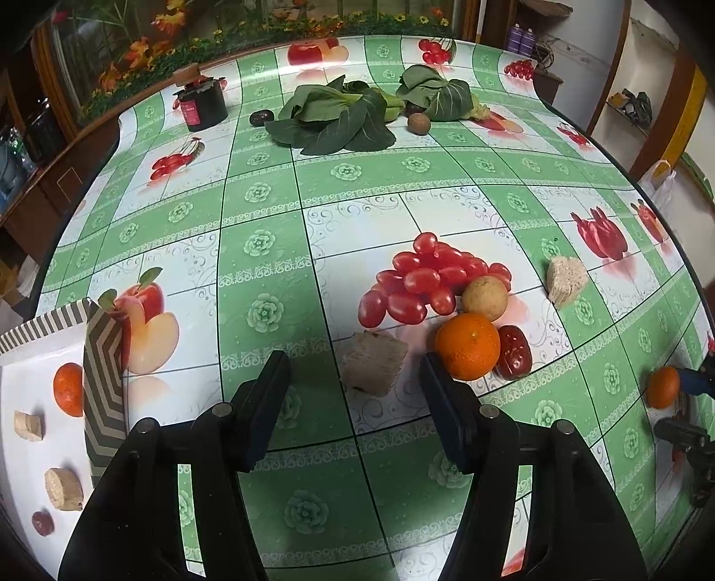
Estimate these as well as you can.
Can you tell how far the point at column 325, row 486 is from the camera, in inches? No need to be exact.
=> 4 inches.
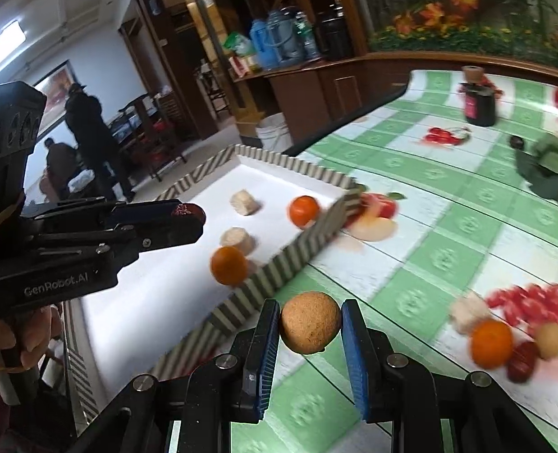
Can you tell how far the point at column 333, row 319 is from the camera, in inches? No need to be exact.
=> 4 inches.
